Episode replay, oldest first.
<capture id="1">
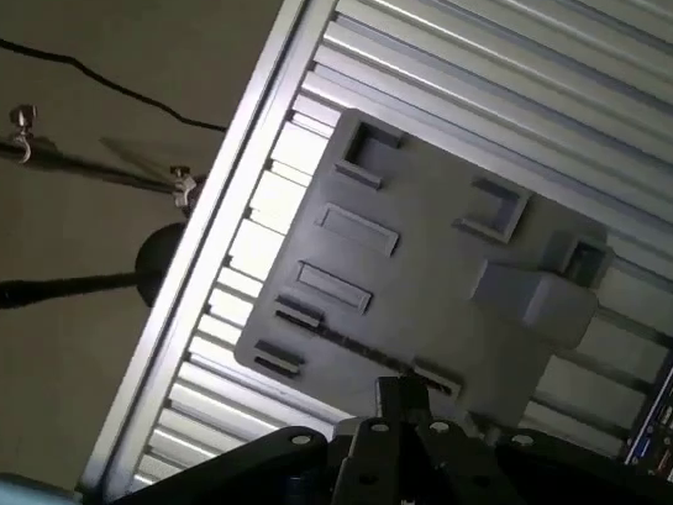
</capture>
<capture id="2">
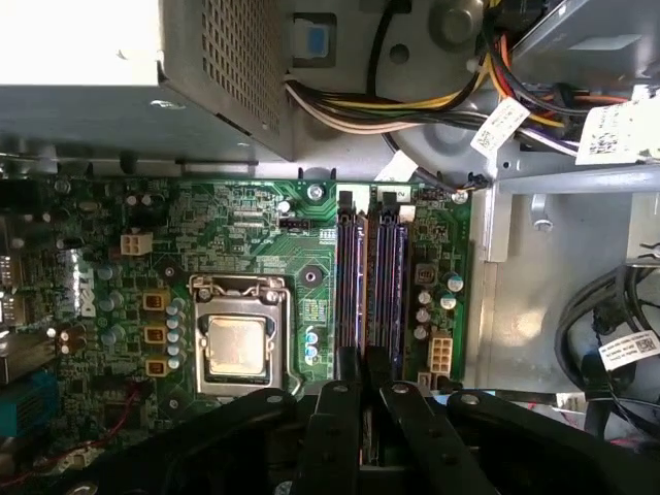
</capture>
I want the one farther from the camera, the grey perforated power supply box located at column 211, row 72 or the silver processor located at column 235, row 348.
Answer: Looks like the silver processor.
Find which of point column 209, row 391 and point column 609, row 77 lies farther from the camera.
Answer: Farther: point column 209, row 391
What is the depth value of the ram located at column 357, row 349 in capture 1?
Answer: Approximately 14.1 inches.
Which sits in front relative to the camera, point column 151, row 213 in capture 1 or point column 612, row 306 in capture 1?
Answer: Closer: point column 612, row 306 in capture 1
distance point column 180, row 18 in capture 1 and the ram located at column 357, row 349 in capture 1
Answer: It comes to 42.8 inches.
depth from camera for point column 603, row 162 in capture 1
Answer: Point column 603, row 162 in capture 1 sits about 13.9 inches away.
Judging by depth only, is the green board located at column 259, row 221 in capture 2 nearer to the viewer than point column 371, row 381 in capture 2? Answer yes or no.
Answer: no
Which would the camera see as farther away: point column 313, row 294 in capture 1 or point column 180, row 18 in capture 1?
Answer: It's point column 180, row 18 in capture 1.
